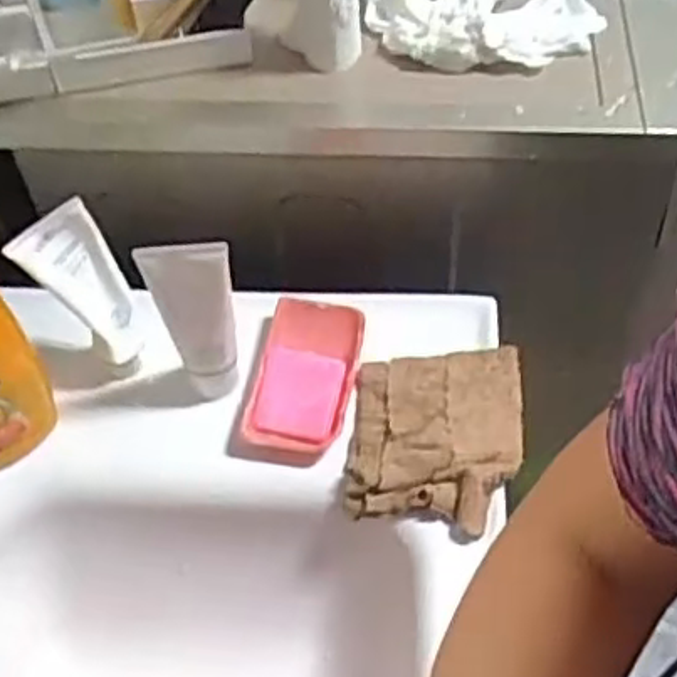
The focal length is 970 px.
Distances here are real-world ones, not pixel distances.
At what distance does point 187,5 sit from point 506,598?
1.822 feet

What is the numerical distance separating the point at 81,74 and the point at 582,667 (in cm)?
58.3

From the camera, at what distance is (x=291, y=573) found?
75.1cm

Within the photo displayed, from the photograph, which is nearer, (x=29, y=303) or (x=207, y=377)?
(x=207, y=377)

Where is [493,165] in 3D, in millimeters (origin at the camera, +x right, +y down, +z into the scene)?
(123, -138, 764)

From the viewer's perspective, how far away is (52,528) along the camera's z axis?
0.740 metres

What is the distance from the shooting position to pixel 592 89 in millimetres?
759

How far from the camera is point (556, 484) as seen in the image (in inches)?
16.75

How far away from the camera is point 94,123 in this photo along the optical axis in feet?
2.540

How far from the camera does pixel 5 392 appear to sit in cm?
69.0

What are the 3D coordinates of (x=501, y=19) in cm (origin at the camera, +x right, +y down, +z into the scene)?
(13.4, -26.2, 77.8)

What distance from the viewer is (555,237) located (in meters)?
0.820

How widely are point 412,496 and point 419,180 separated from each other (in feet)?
0.861

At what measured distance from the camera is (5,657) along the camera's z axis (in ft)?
2.480

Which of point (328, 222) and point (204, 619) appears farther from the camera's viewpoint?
point (328, 222)

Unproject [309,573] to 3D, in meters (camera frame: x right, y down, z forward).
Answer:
(-0.021, 0.177, 0.749)

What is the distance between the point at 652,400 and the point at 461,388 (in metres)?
0.383

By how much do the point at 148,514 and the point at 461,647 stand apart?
371mm

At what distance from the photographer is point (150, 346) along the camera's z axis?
770 mm

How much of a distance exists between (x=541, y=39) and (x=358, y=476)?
0.383 metres
